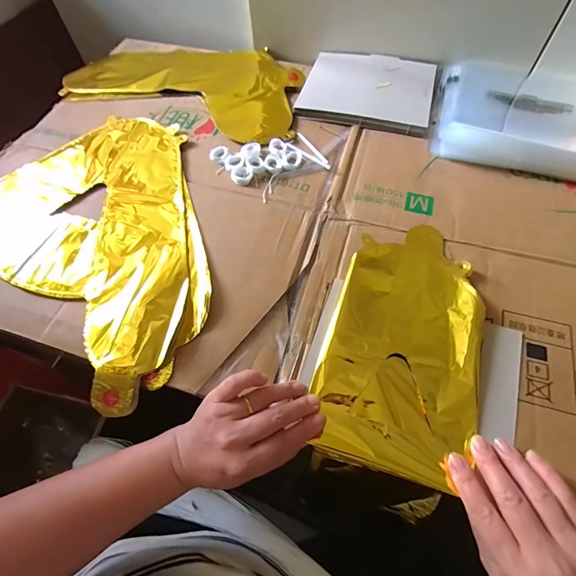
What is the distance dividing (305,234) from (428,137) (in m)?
0.248

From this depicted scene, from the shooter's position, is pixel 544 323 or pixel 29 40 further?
pixel 29 40

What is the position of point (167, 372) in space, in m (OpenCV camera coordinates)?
(-0.116, 0.082, 0.339)

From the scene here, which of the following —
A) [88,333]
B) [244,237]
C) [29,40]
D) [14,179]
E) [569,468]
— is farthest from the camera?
[29,40]

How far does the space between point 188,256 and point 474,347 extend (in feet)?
1.034

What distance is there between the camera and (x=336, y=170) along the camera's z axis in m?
0.476

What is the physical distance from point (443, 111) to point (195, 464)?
55.4cm

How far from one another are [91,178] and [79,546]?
41.5 cm

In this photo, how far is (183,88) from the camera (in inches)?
23.01

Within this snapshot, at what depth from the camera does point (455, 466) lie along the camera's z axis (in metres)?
0.290

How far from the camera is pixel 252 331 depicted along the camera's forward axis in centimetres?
36.0

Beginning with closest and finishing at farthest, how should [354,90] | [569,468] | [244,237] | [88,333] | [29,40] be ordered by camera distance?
[569,468], [88,333], [244,237], [354,90], [29,40]

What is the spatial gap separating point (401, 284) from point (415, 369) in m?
0.091

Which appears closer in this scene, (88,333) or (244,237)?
(88,333)

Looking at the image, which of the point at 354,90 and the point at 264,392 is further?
the point at 354,90

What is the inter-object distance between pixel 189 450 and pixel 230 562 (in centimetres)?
12.9

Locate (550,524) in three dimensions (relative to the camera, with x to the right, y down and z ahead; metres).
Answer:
(0.187, 0.168, 0.250)

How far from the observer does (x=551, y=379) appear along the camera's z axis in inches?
12.94

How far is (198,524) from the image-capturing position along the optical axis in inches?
15.37

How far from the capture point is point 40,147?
0.512 m

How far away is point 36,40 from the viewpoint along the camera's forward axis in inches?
32.89

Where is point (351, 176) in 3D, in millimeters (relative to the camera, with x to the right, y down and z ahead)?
(84, -149, 470)

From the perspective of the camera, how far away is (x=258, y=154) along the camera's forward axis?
0.486 m
